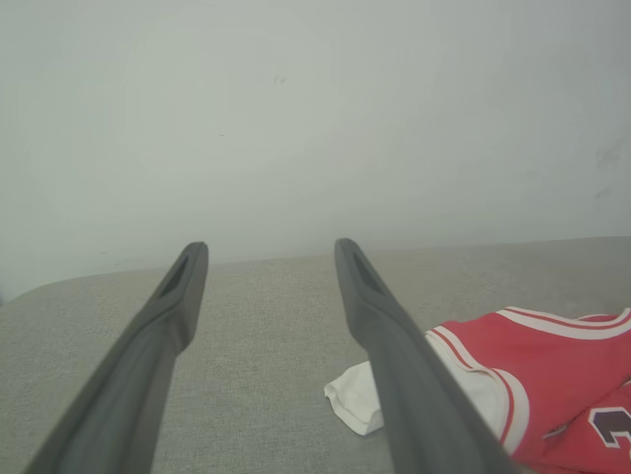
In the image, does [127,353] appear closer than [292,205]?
Yes

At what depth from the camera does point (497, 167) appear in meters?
0.696

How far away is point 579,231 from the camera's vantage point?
2.642 feet

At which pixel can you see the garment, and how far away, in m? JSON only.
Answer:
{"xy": [577, 368], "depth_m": 0.258}

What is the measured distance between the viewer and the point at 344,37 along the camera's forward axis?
53.9cm

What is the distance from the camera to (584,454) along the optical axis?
0.694ft

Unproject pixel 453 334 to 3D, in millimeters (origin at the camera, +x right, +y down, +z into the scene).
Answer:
(129, 92, 316)

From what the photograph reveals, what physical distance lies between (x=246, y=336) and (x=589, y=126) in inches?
32.45

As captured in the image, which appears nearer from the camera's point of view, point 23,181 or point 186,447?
point 186,447

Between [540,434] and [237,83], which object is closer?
[540,434]

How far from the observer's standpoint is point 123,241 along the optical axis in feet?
1.998

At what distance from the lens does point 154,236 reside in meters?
0.617

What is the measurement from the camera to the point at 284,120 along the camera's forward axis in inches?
22.69

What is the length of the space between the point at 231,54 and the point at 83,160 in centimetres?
32.7

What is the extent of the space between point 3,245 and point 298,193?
59.7 cm

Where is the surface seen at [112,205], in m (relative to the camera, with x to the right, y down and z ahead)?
(-0.389, -0.059, 0.577)

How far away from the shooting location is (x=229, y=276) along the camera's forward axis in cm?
43.8

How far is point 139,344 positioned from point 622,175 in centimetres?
104.0
